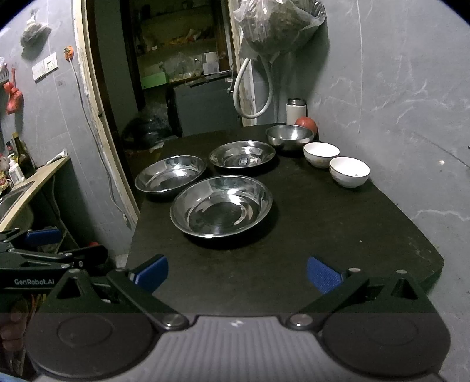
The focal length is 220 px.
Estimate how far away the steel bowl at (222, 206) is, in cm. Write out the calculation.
Real size ≈ 16.6 cm
Edges: (170, 215), (272, 198)
Size in pixels = √((272 - 170)² + (215 - 198)²) = 103 px
Distance = focal length × real size / size in pixels = 220 × 16.6 / 103 = 35.5 cm
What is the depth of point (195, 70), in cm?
186.4
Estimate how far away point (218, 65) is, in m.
1.822
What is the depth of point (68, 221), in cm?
106.3
